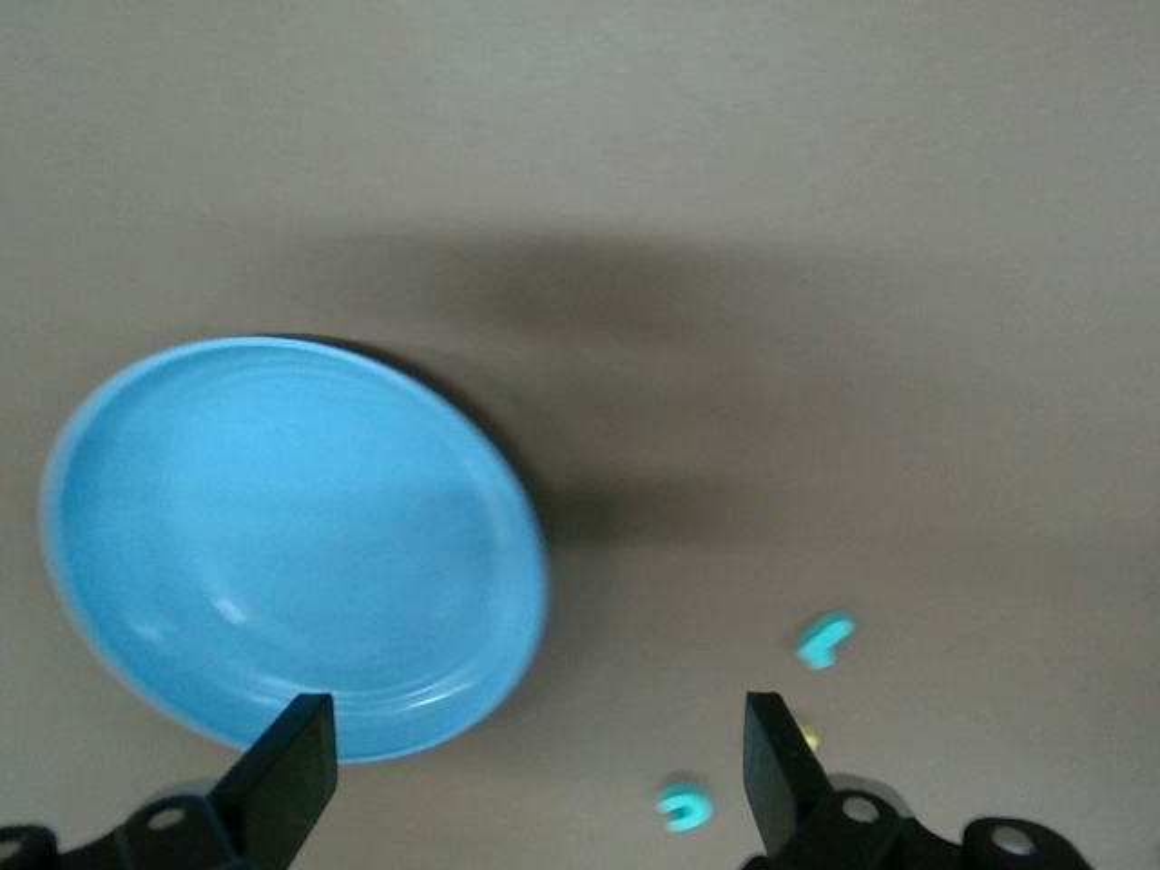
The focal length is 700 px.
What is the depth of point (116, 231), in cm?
25.6
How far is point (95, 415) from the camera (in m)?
0.260
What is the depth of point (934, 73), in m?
0.232
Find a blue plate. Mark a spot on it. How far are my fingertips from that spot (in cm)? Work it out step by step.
Where the fingertips would meet: at (541, 708), depth: about 16.4 cm
Blue plate: at (276, 521), depth: about 29.9 cm
Forward = object depth - fingertip depth = 29.9 - 16.4 = 13.5 cm
Right of the fingertips: about -12.2 cm
Down from the fingertips: about -2.9 cm
Straight-line distance = sqrt(forward^2 + right^2 + down^2) = sqrt(13.5^2 + (-12.2)^2 + (-2.9)^2) = 18.4 cm
